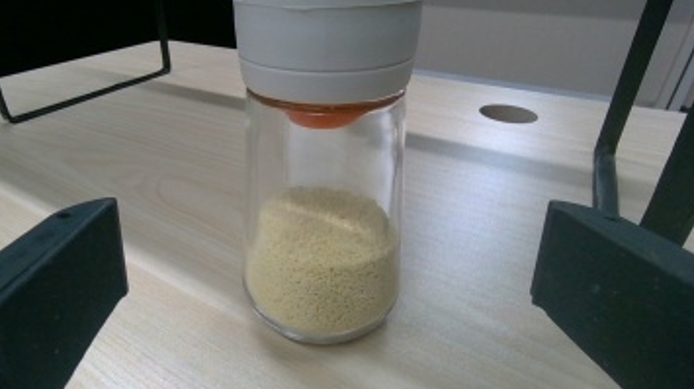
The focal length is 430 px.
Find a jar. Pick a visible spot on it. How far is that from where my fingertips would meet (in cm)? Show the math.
Where the fingertips would meet: pixel (321, 215), depth ≈ 11.2 cm
Jar: pixel (327, 2), depth ≈ 10.1 cm
Forward = object depth − fingertip depth = 10.1 − 11.2 = -1.1 cm
Right of the fingertips ≈ 0.1 cm
Down from the fingertips ≈ -5.1 cm
Straight-line distance = √(forward² + right² + down²) = √((-1.1)² + 0.1² + (-5.1)²) = 5.2 cm
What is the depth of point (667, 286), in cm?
6.6
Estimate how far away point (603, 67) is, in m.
1.244
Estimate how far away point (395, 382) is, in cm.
15.3
